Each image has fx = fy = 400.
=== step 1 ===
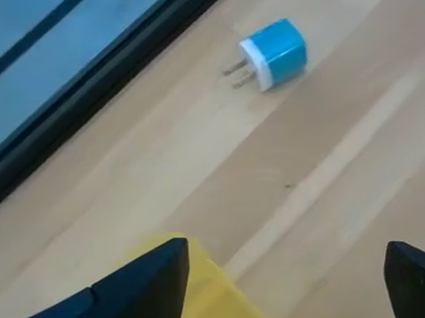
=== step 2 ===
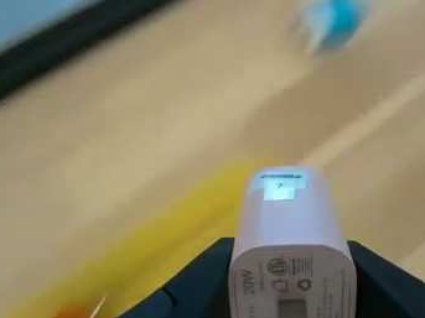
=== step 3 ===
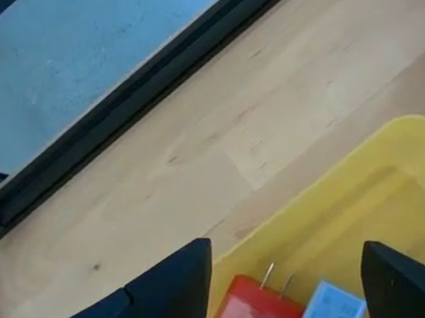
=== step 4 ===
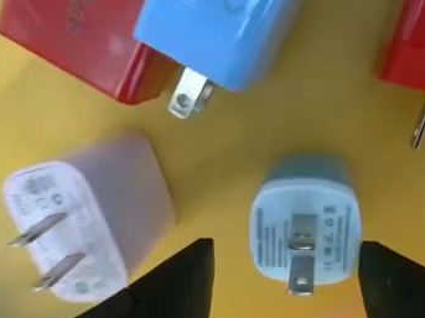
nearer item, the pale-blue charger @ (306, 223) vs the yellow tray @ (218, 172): the pale-blue charger
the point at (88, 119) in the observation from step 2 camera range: 27.3 cm
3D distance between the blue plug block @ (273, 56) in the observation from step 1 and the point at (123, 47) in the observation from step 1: 11.1 cm
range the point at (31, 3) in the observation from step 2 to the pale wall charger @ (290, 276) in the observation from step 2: 28.9 cm
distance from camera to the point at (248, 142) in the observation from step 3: 27.7 cm
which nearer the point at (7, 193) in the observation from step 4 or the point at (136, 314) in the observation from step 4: the point at (136, 314) in the observation from step 4
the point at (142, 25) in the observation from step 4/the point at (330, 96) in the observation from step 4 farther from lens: the point at (330, 96) in the observation from step 4
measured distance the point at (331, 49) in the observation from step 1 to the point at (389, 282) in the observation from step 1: 20.7 cm
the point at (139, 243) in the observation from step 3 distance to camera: 28.3 cm
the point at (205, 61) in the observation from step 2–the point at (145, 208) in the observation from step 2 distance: 11.1 cm
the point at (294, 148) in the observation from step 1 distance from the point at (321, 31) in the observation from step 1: 9.2 cm
